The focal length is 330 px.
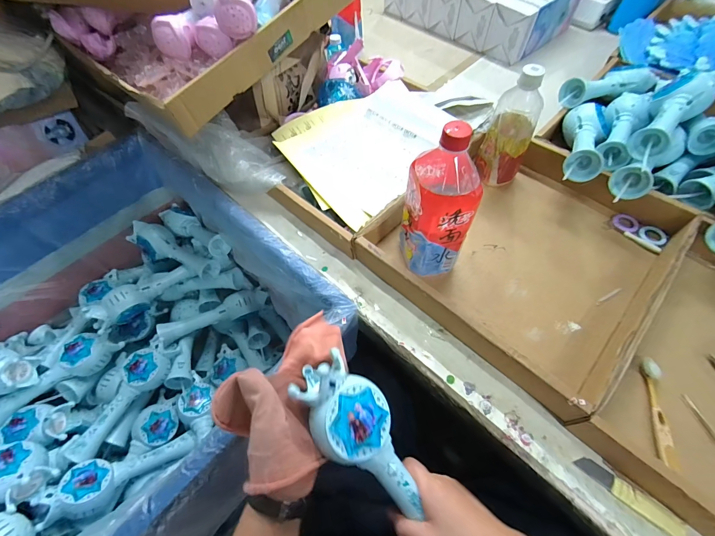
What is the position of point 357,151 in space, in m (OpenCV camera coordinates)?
(0.000, -0.207, 0.589)

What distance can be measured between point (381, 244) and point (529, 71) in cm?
31.4

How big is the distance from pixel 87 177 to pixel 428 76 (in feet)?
2.55

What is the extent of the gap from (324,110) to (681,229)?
60.5 cm

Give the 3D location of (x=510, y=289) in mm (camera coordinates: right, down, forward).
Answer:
(225, 32, 485)

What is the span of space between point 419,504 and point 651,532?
0.24 m

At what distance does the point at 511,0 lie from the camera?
73.5 centimetres

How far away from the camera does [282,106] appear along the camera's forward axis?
61.5 centimetres

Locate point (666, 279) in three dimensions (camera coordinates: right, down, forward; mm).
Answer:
(407, 15, 436)

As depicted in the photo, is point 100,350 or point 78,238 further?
point 78,238

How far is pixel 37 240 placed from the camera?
0.65 metres

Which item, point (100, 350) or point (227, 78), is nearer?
point (227, 78)

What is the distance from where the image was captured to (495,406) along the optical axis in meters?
0.41

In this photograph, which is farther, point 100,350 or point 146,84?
point 100,350

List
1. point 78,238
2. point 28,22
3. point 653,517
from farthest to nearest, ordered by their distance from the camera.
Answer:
point 78,238
point 28,22
point 653,517

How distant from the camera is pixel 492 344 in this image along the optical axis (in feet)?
1.28

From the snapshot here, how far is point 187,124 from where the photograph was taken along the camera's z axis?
0.47 meters

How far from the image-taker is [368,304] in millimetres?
486

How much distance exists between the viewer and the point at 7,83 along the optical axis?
529 millimetres

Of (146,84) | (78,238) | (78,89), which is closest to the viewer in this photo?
(146,84)

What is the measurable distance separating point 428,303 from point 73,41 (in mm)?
714

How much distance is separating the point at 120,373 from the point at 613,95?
1.11 metres

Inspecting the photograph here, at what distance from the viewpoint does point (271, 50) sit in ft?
1.65
